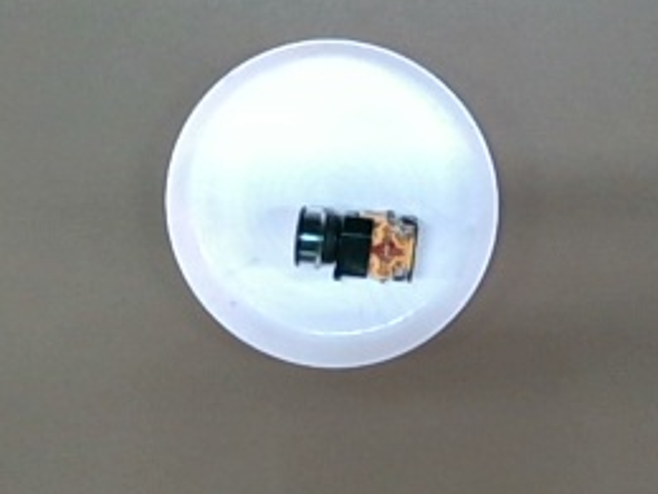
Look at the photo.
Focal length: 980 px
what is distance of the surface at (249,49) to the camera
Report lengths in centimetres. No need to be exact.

55

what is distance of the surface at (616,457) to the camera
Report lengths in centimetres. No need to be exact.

57

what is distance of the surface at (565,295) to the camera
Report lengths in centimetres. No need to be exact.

56

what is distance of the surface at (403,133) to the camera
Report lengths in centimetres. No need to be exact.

54

